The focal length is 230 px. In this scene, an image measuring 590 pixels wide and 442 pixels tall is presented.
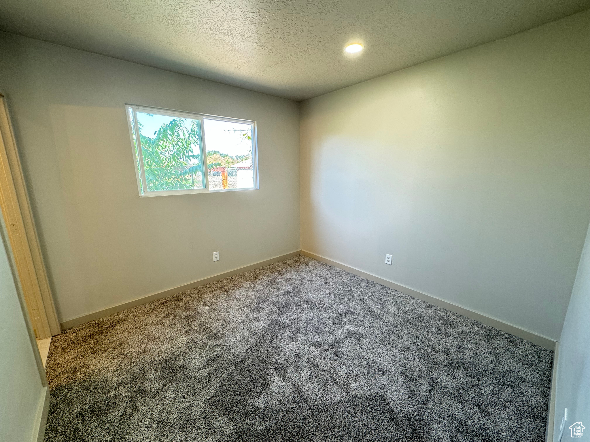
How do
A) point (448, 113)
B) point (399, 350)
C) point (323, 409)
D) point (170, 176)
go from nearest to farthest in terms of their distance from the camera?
point (323, 409)
point (399, 350)
point (448, 113)
point (170, 176)

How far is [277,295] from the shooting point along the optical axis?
2.69m

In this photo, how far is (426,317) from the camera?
89.0 inches

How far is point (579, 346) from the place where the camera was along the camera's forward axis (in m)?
1.15

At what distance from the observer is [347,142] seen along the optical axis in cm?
303

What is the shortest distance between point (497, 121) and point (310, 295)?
2.39 meters

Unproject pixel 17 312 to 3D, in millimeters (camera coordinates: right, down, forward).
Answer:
(-1581, 520, 1317)

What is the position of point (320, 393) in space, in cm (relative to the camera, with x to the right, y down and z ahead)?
(17, 111, 148)

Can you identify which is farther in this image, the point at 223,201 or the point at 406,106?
the point at 223,201

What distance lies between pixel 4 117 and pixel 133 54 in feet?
3.47

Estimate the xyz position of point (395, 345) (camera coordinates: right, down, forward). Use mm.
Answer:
(824, 1023, 1896)

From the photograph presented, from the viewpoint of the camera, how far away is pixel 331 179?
332cm

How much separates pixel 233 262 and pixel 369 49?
2.83 meters

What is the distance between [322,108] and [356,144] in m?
0.80

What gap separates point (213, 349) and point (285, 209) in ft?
7.31

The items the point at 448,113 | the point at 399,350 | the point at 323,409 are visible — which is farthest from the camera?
the point at 448,113

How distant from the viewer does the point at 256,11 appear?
1.50 metres

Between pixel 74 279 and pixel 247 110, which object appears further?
pixel 247 110

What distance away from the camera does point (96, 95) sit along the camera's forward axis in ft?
6.69

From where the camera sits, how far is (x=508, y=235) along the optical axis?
6.44 ft

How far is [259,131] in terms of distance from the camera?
317cm

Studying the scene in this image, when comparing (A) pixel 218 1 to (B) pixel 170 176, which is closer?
(A) pixel 218 1

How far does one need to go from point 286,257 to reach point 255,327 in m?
1.75
